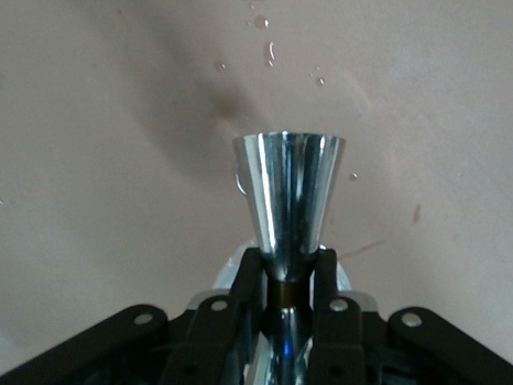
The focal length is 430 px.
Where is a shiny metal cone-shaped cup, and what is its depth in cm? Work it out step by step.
Pixel: (286, 169)
Opposite edges: (289, 132), (289, 282)
Apparent size = 282 - 132 = 150 px
True size ≈ 5.3 cm
Distance = focal length × true size / apparent size = 430 × 5.3 / 150 = 15.2 cm
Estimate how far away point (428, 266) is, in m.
0.411
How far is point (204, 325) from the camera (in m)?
0.107
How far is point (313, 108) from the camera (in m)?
0.328
